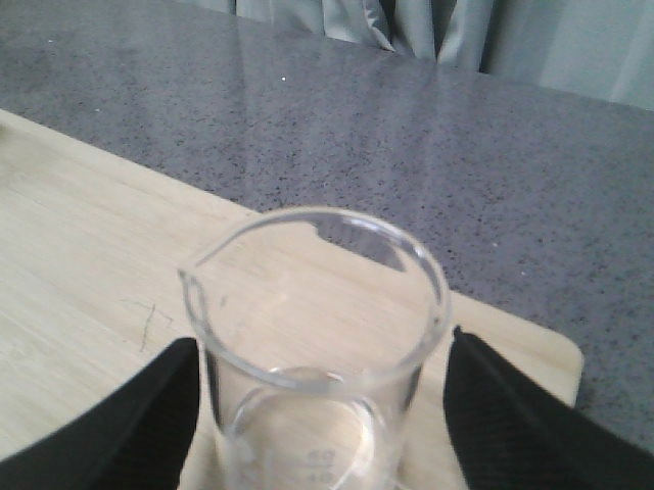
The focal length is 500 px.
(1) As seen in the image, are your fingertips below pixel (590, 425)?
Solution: no
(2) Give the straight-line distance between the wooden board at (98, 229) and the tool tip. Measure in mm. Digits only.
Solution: 130
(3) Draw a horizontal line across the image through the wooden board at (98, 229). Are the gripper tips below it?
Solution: yes
